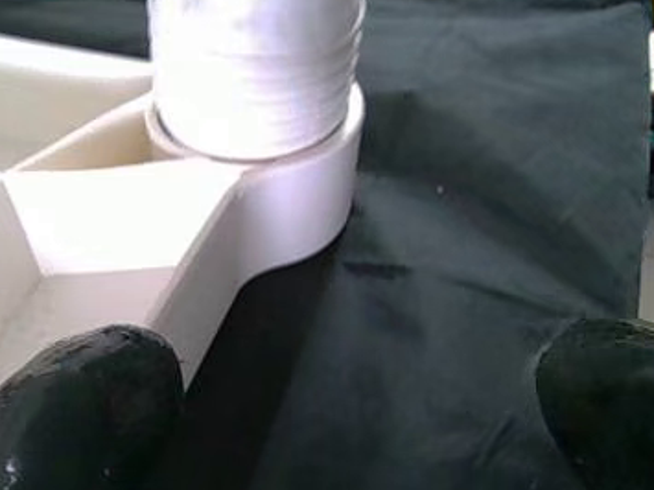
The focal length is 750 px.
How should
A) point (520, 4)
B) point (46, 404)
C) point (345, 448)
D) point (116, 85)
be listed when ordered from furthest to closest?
point (520, 4) → point (116, 85) → point (345, 448) → point (46, 404)

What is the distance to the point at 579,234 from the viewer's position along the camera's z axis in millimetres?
234

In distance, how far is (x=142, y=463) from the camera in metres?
0.084

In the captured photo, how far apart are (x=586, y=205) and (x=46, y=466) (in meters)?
0.213

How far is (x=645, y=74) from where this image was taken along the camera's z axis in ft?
0.964

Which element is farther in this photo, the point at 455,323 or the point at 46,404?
the point at 455,323

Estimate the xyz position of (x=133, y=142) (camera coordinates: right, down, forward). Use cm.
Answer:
(-5.6, -2.9, 21.5)

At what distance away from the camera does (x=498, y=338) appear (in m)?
0.206

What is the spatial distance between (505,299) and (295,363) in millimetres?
64

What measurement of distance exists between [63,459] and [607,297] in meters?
0.183

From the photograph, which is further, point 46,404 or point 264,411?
point 264,411

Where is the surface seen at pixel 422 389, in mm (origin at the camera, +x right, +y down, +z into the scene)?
(25, 38, 194)

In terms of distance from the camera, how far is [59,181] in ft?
0.619

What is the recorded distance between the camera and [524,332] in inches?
8.13

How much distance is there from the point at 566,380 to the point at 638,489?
19 mm

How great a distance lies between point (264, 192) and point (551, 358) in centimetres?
11.4

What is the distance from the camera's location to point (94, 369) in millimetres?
79

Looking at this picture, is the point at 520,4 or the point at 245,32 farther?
the point at 520,4

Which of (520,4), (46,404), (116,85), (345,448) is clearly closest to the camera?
(46,404)

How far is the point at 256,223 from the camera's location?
0.205m

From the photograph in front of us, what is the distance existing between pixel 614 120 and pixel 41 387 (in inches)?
9.77

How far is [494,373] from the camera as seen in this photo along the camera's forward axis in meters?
0.197

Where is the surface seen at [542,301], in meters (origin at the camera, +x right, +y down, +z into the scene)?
(0.062, 0.016, 0.215)
